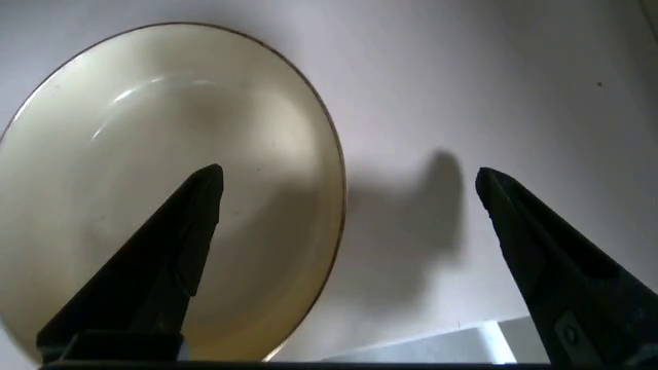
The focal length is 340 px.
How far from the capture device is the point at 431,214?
13.7cm

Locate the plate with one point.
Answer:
(134, 176)

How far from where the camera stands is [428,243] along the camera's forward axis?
13.6 cm
